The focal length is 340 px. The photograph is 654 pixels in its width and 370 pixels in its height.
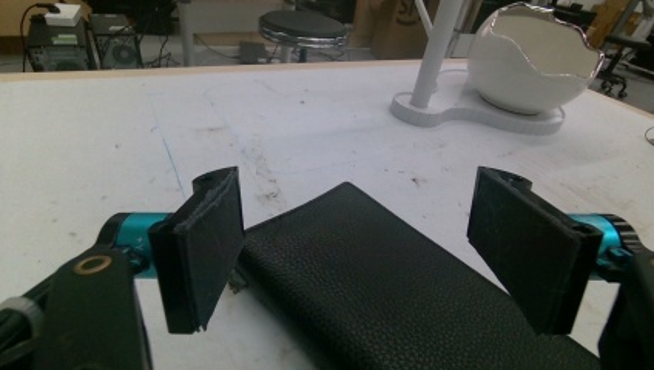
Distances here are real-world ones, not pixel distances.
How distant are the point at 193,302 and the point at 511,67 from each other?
38.8 centimetres

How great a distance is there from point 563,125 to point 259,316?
451mm

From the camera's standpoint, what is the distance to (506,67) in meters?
0.35

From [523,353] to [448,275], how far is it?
46mm

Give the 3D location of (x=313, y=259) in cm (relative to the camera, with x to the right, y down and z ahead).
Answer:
(-0.7, 3.8, 17.0)

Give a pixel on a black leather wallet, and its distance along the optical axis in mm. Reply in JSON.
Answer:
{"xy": [394, 301], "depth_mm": 157}

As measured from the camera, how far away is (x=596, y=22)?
9.979 ft

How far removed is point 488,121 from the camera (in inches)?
15.20

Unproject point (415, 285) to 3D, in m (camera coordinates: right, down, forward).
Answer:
(0.044, 0.050, 0.166)

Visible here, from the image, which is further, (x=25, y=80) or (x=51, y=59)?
(x=51, y=59)

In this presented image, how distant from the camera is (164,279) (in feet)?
0.23

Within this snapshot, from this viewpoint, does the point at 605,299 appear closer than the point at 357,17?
Yes

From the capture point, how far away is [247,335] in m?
0.15

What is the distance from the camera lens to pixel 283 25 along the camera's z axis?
1096mm

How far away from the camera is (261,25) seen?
112.0cm

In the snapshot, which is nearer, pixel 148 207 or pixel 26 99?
pixel 148 207

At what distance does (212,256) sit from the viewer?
0.08 metres

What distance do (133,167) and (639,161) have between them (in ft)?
1.67
